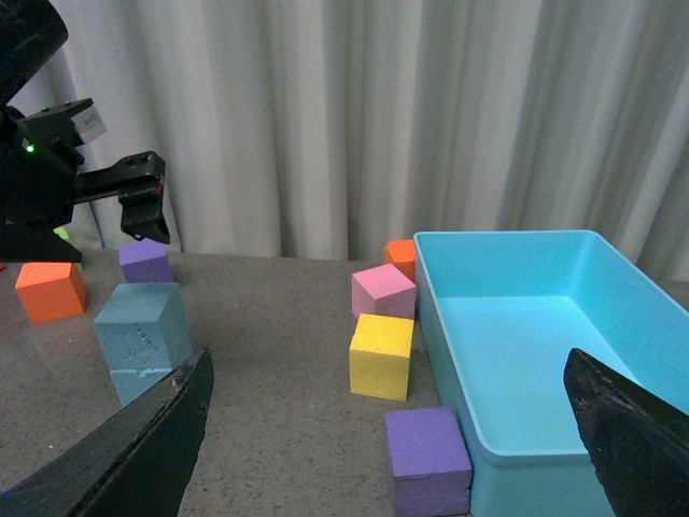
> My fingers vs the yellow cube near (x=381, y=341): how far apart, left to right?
Right: 2.7 centimeters
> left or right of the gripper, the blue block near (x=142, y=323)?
Left
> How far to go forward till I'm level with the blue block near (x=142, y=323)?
21.8 centimeters
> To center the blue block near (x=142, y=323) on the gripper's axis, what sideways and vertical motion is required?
Left: 18.5 centimeters, then down: 16.1 centimeters
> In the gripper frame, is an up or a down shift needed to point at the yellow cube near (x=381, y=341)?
Down
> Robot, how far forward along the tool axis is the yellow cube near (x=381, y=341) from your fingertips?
25.4 centimeters
